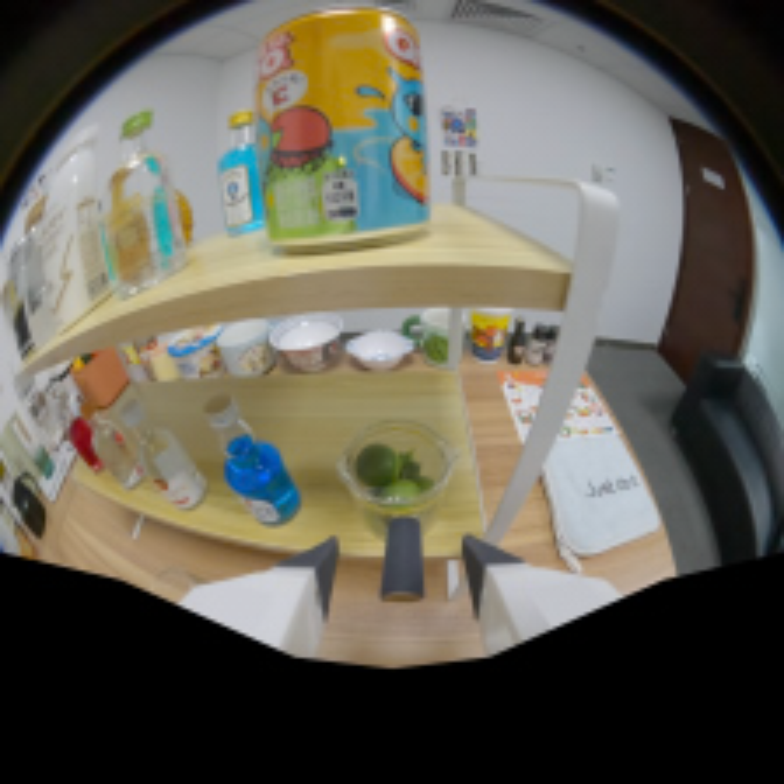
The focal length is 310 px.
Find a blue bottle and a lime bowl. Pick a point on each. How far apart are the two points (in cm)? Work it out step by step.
Blue bottle: pixel (253, 470), depth ≈ 16.1 cm
Lime bowl: pixel (390, 470), depth ≈ 16.9 cm
Offset across the image ≈ 7.9 cm
Depth offset = 16.9 - 16.1 = 0.8 cm
Total distance = √(offset across the image² + depth offset²) = √(7.9² + 0.8²) = 7.9 cm
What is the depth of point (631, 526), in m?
0.281
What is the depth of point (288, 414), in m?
0.281
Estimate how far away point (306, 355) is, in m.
0.540
